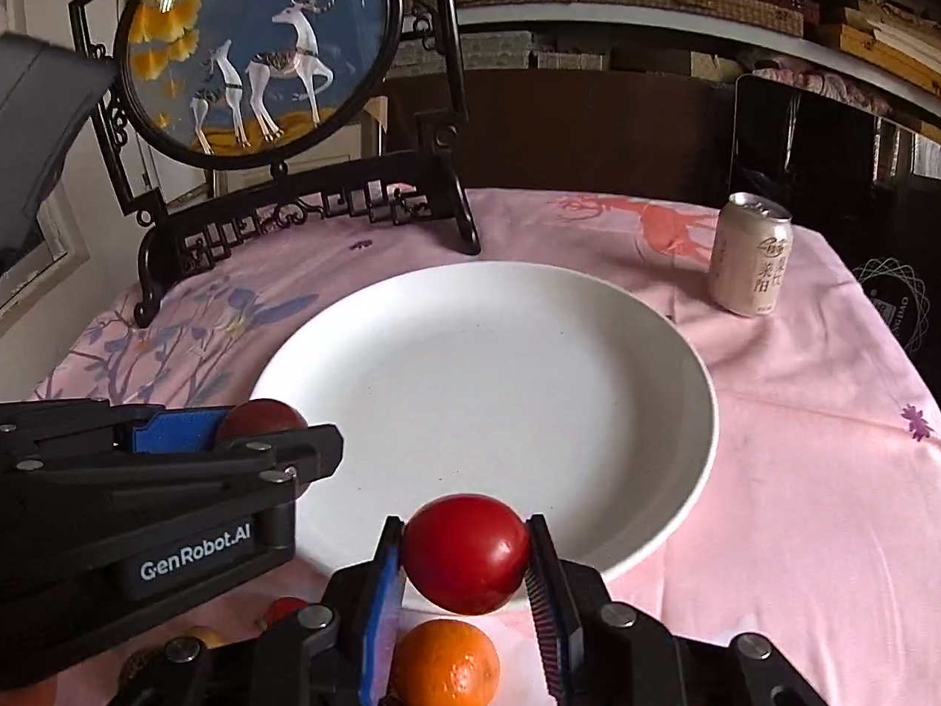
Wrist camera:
Please work out how wide the bright red plum at (465, 552) is. (Unit: cm)
=> That'd be about 3 cm.
Tell me the distance between the dark stand at (264, 61) and the pink cloth at (846, 487). (Unit: cm)
=> Straight line: 58 cm.
